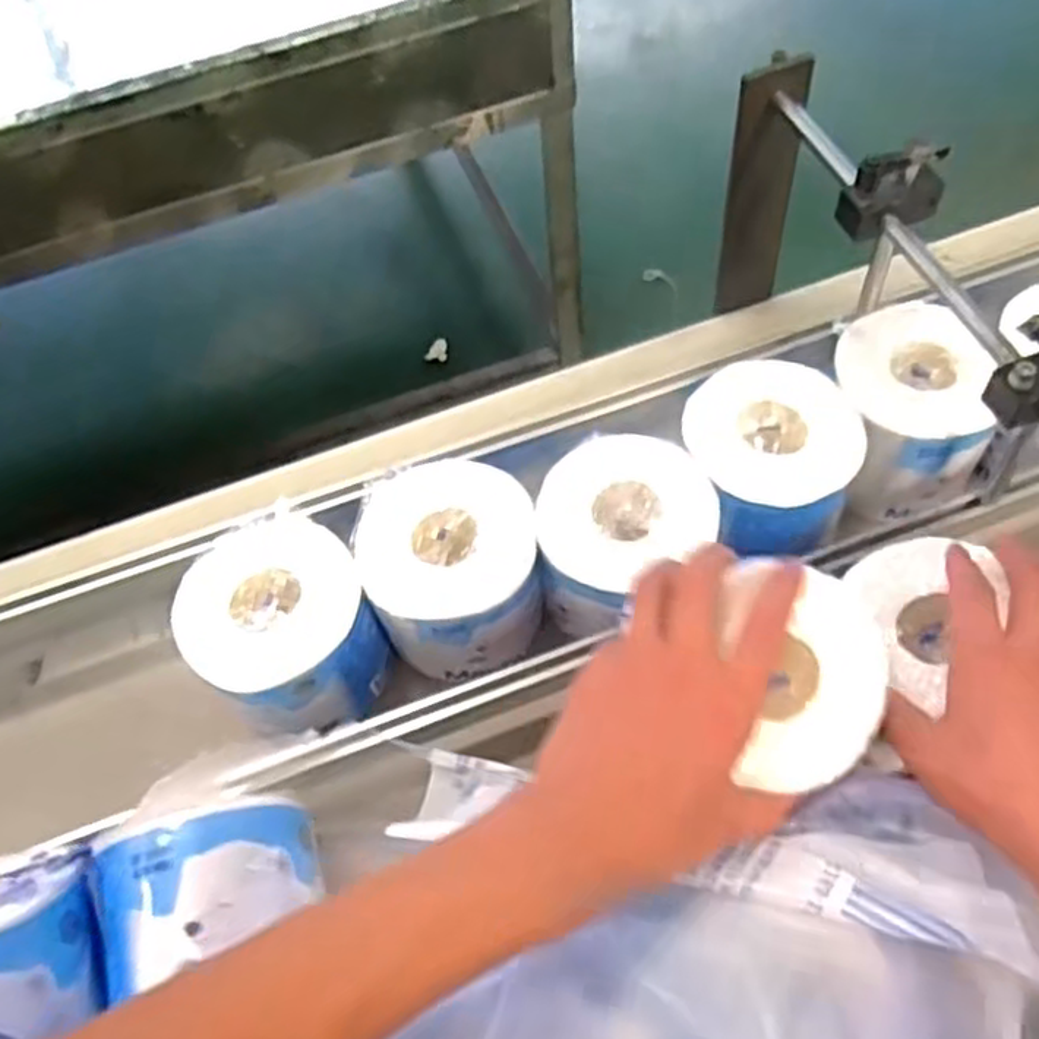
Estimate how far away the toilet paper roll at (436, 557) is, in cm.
63.4
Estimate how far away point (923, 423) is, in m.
0.61
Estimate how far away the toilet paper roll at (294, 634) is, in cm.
62.2
